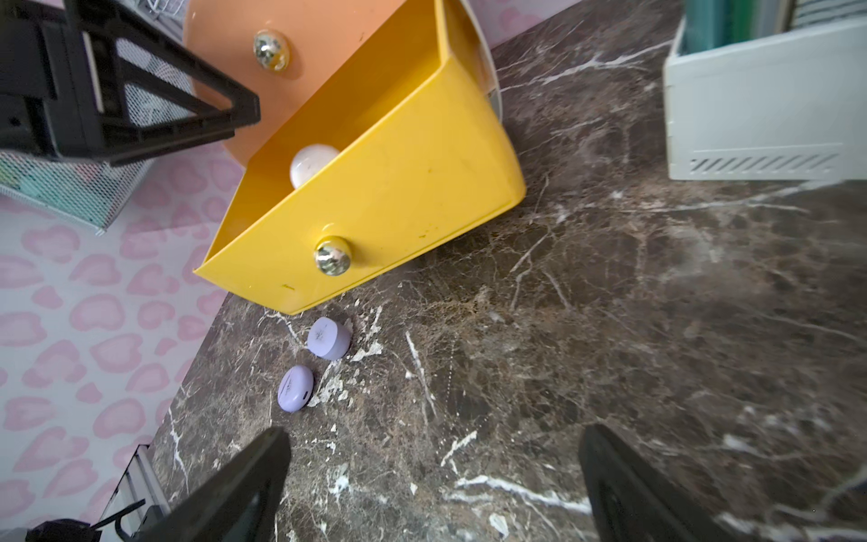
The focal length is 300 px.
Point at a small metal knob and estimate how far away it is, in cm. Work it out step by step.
Pixel: (332, 254)
Edges: (314, 256), (351, 256)
Span in the image = 351 - 314 = 37 px
Actual span ≈ 2.1 cm
Depth = focal length * actual span / span in the image = 300 * 2.1 / 37 = 17.0 cm
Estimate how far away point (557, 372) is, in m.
0.21
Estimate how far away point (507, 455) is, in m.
0.21
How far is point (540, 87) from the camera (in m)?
0.35
